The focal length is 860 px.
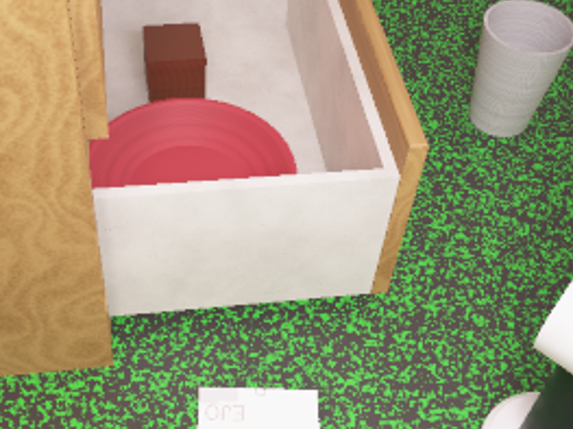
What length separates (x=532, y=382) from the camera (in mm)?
609

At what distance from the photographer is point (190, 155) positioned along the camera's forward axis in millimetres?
693

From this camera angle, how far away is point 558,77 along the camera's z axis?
835 mm

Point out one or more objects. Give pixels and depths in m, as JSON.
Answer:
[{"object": "block", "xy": [175, 62], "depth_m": 0.702}, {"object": "cup", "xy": [513, 70], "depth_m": 0.709}]

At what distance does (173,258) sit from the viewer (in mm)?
557

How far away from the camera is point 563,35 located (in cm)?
73.0

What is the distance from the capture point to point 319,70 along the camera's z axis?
697 mm
